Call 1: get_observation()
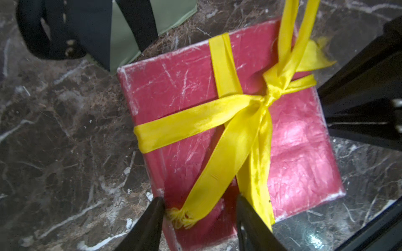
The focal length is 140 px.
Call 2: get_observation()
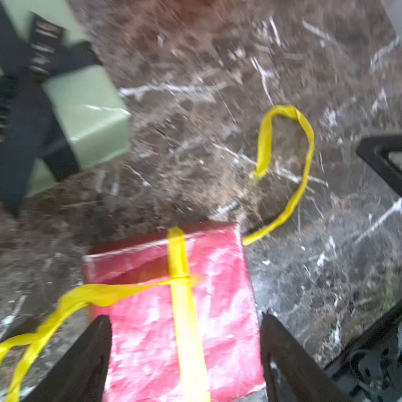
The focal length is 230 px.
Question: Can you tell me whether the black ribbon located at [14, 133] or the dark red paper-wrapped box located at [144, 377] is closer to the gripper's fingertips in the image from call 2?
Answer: the dark red paper-wrapped box

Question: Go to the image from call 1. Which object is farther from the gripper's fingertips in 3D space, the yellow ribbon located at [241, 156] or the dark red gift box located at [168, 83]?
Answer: the dark red gift box

